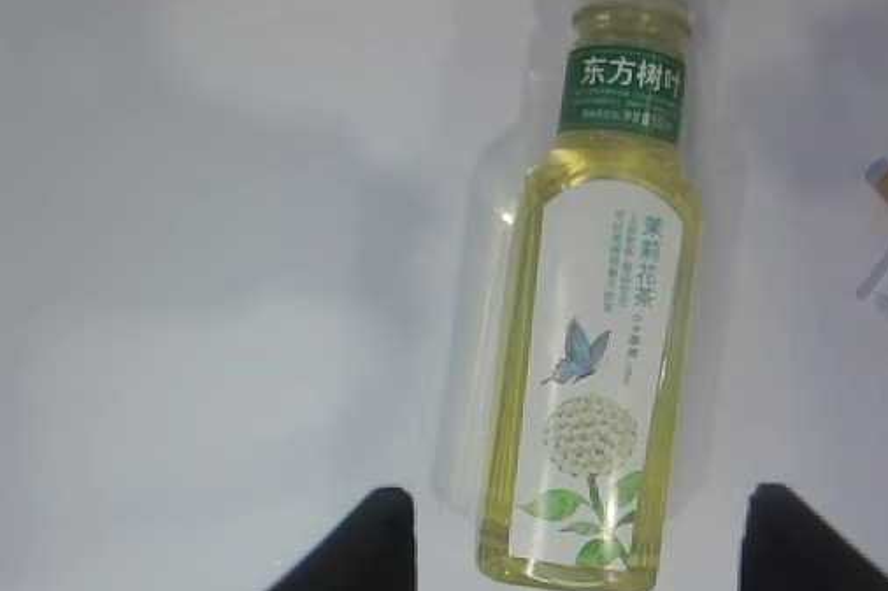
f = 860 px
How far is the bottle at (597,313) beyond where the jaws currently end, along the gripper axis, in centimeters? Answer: That'd be 14.4 cm.
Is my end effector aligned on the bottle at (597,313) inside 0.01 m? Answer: No.
